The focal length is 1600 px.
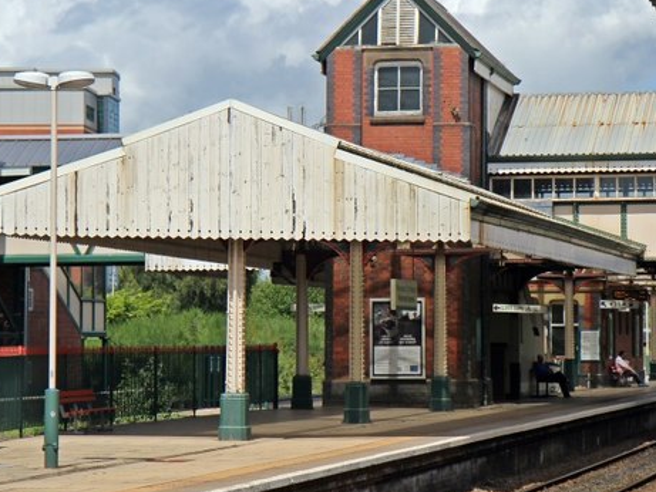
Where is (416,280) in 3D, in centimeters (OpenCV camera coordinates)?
(212, 84, 3844)

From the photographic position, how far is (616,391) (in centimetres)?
5041

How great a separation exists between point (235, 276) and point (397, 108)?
1481 centimetres

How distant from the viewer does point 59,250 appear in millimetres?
42705

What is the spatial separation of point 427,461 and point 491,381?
1906 cm

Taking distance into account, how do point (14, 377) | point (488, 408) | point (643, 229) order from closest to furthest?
point (14, 377) → point (488, 408) → point (643, 229)

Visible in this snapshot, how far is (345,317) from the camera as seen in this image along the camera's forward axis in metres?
39.2

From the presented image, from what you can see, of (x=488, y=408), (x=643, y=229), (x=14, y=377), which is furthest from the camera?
(x=643, y=229)

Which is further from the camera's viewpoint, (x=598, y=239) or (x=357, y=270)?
(x=598, y=239)

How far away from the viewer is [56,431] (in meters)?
21.0

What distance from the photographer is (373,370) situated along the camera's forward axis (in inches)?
1500

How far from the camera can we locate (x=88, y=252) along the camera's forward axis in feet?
137

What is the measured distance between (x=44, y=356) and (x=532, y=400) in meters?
17.6

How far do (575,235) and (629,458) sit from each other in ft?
21.6

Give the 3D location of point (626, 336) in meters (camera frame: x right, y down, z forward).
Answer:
(12.68, 3.83, 67.55)

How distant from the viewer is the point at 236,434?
1015 inches

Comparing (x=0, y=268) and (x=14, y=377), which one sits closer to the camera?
(x=14, y=377)

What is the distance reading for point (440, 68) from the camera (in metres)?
39.5

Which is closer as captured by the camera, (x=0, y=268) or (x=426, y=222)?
(x=426, y=222)

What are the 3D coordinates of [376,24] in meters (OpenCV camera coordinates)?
(1.20, -5.46, 39.58)

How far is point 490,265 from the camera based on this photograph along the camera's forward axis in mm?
40403

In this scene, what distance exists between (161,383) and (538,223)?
879 centimetres

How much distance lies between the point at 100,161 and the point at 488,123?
817 inches
